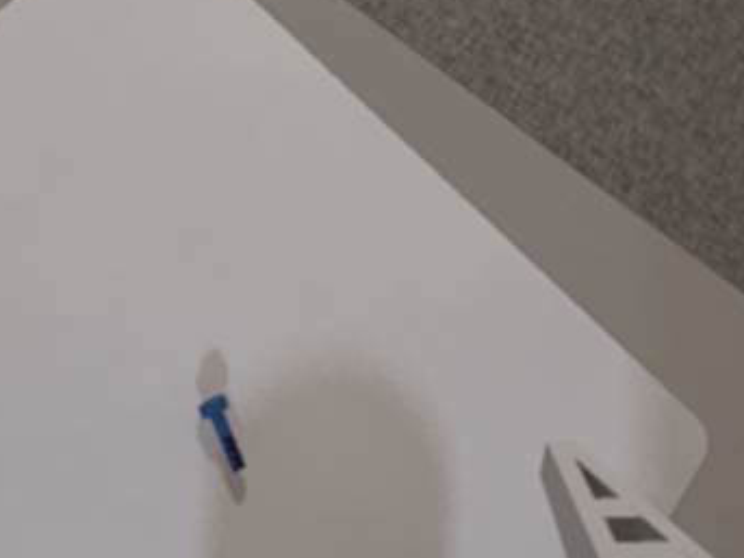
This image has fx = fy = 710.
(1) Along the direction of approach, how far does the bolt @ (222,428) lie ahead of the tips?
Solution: 79 millimetres.
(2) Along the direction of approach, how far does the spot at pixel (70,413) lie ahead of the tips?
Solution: 80 millimetres.
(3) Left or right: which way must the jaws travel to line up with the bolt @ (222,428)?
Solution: Left.
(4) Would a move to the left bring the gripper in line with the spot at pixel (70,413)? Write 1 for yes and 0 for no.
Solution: 1
